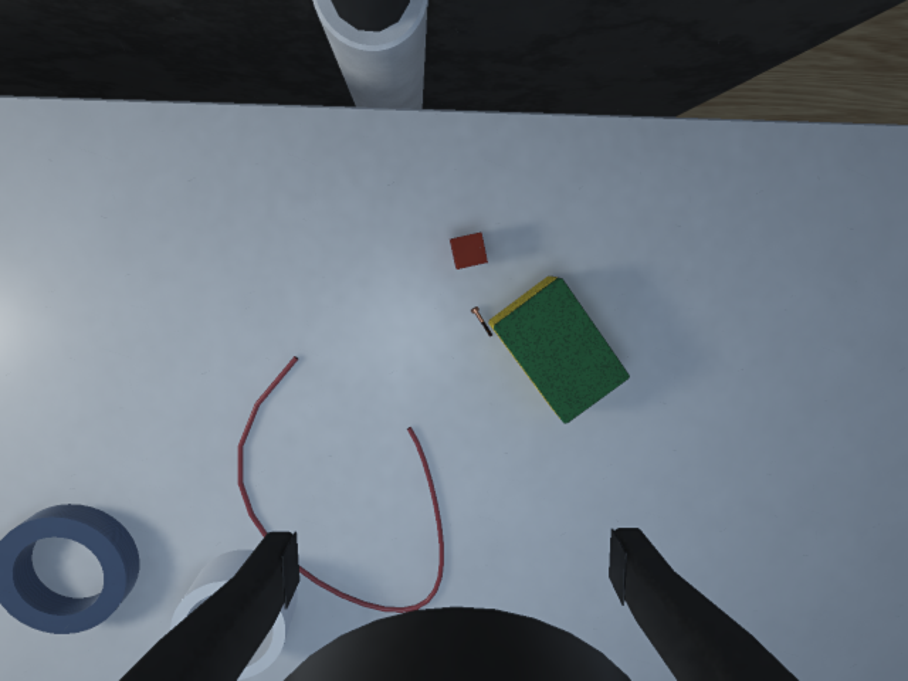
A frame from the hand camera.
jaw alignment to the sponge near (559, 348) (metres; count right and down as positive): 0.09, -0.02
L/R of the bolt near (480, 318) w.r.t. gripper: right
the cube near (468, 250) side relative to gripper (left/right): right
